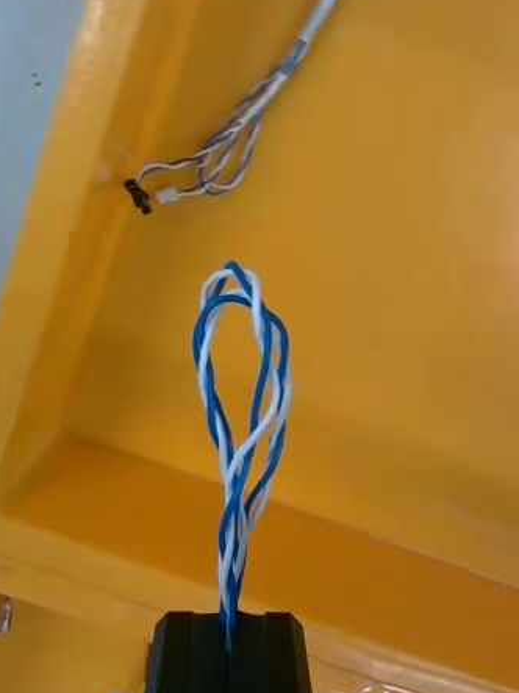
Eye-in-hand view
the surface at (x=486, y=637) depth: 10 in
camera depth of the surface at (x=205, y=229): 10 in
the surface at (x=324, y=373) / the surface at (x=205, y=229) distance: 3 in
the surface at (x=274, y=276) distance to camera: 10 in
nearest pick (the surface at (x=324, y=373), the surface at (x=58, y=114)): the surface at (x=58, y=114)
measured depth of the surface at (x=222, y=199): 10 in
range the surface at (x=58, y=114) to the surface at (x=222, y=199): 3 in
sensor-to-surface at (x=105, y=623) distance: 9 in
